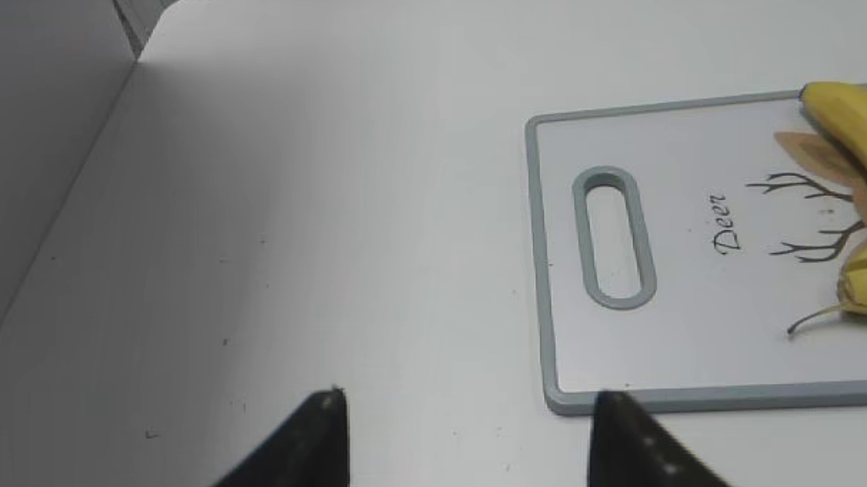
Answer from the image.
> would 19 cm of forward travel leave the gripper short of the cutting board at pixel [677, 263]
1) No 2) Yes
2) Yes
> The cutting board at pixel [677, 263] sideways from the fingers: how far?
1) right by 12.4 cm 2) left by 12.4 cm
1) right by 12.4 cm
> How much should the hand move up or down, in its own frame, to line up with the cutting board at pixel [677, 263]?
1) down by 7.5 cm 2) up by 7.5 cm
1) down by 7.5 cm
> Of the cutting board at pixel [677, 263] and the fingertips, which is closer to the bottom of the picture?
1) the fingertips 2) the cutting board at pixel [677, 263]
1) the fingertips
